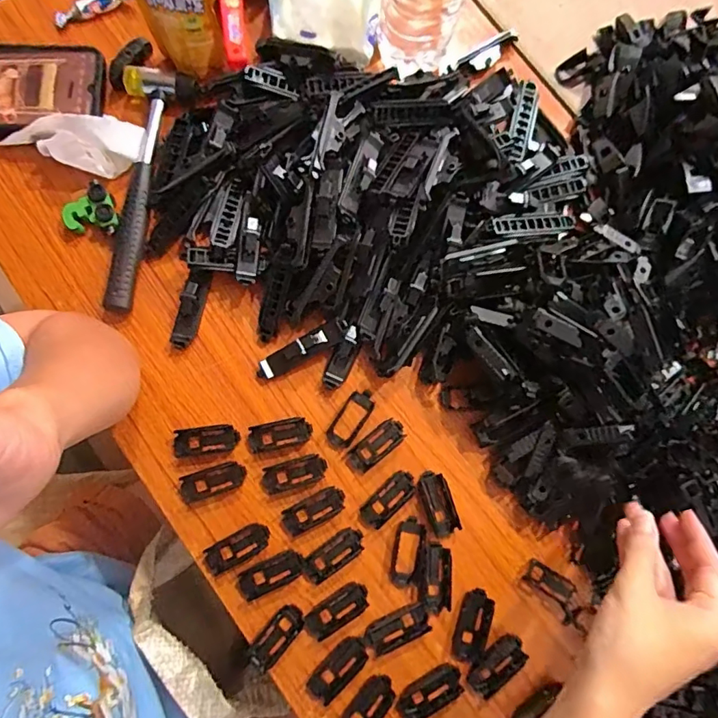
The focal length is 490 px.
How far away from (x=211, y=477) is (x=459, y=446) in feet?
0.667

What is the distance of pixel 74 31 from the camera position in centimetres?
45.8

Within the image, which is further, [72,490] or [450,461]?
[72,490]

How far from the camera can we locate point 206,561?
37.5 cm

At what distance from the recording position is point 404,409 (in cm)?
40.9

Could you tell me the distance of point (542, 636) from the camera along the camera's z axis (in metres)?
0.383

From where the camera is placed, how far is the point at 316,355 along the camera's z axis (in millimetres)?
411

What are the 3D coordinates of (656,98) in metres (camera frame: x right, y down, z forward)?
(0.261, -0.228, 0.445)

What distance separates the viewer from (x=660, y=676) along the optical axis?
269 mm

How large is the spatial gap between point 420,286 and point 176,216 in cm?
21.4

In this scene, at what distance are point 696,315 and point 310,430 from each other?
0.344 metres

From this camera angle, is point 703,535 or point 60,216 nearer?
point 703,535

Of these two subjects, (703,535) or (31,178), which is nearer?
(703,535)

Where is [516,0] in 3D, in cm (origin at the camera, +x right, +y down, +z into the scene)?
(15.4, -35.2, 49.7)

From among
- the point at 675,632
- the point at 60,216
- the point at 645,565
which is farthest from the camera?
the point at 60,216

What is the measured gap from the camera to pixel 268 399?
40.5 cm

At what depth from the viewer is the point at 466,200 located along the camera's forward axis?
16.06 inches

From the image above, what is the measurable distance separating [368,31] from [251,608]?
0.498 meters

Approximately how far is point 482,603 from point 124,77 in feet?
1.741

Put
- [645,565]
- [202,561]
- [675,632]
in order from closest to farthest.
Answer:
[675,632], [645,565], [202,561]

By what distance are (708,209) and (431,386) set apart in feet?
0.882

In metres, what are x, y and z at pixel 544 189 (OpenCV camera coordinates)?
(0.163, -0.149, 0.441)

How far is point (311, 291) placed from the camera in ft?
1.274
